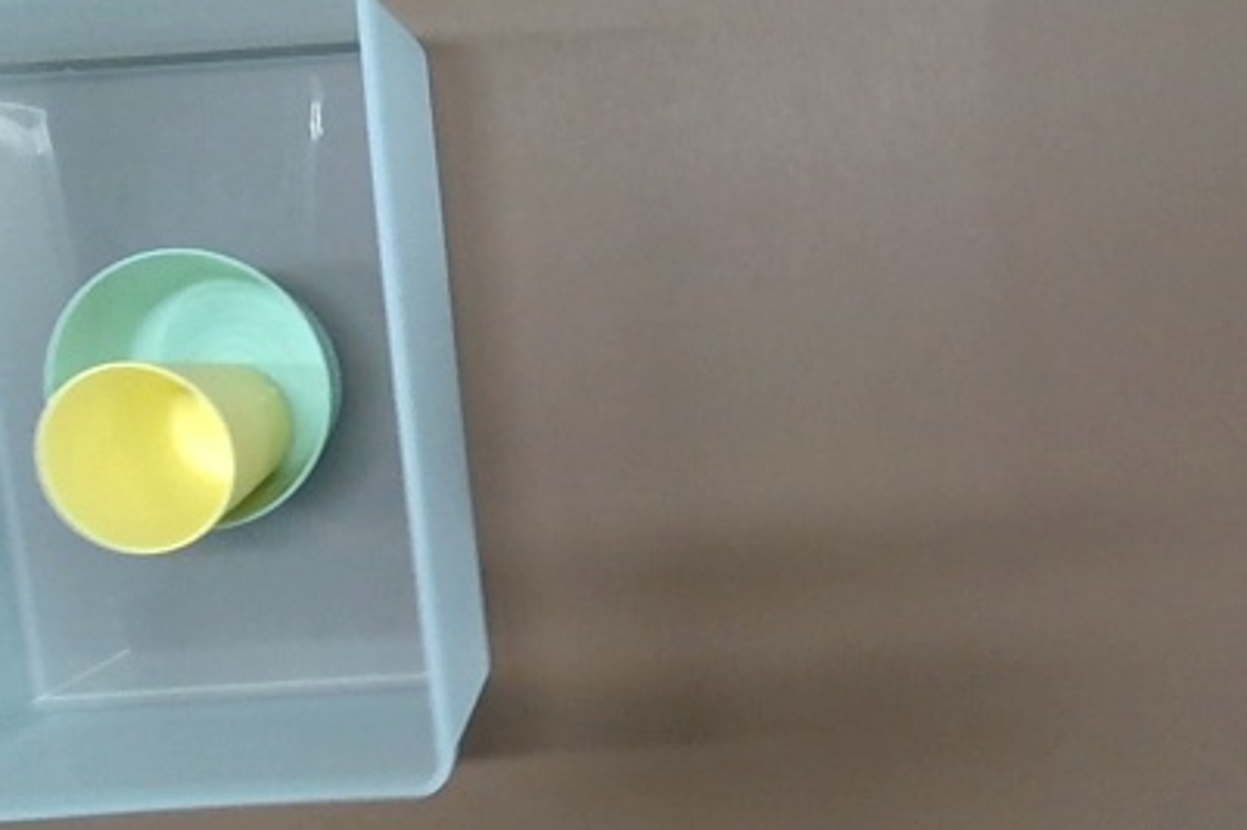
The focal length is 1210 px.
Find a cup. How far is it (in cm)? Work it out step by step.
Location: (150, 452)
Opposite edges: (163, 365), (163, 551)
Apparent size = 551 - 365 = 186 px
True size ≈ 7.8 cm
Distance from the camera = focal length × true size / apparent size = 1210 × 7.8 / 186 = 50.7 cm
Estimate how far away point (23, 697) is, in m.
0.564
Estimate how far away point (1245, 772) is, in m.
0.592
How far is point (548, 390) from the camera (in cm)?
55.9
